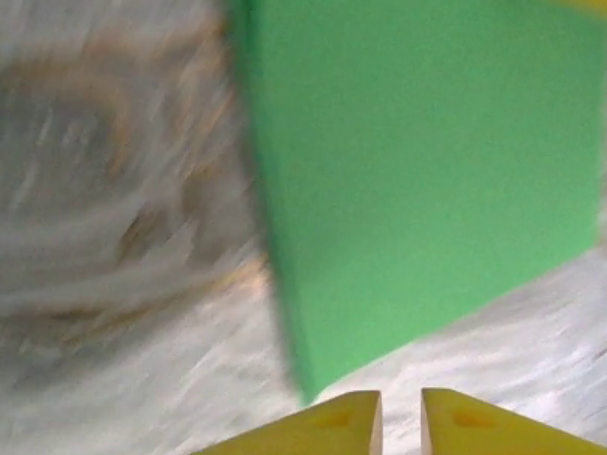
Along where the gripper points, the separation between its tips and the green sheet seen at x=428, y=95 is 5 centimetres.
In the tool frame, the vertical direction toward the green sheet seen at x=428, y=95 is up.
